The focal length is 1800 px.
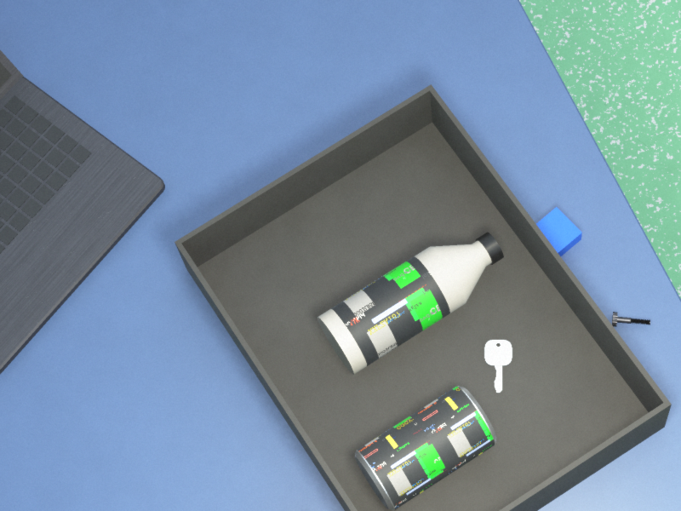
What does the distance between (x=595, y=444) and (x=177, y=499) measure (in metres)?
0.405

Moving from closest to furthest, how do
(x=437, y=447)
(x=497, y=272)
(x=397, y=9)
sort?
(x=437, y=447)
(x=497, y=272)
(x=397, y=9)

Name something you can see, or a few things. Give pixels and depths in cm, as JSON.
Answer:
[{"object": "key", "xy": [498, 358], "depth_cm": 176.0}, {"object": "bottle", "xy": [406, 301], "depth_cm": 172.5}]

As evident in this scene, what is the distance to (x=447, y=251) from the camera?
1746mm

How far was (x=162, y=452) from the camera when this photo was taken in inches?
69.28

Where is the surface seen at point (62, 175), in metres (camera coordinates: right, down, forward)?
(-0.288, -0.083, 1.866)

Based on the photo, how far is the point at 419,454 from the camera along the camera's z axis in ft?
5.472

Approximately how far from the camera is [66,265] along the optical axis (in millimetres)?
1828

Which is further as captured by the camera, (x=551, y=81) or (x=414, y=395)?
(x=551, y=81)

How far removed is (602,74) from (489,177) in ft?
3.562

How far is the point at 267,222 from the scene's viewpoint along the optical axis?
1.834 metres

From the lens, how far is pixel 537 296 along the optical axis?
1.783 meters

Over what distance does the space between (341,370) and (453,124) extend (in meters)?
0.267

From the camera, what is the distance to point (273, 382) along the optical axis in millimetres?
1773

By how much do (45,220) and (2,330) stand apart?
0.408 ft

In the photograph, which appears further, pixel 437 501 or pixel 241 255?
pixel 241 255

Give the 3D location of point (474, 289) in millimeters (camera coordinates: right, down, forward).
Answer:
(133, 34, 1792)

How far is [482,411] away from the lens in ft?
5.512
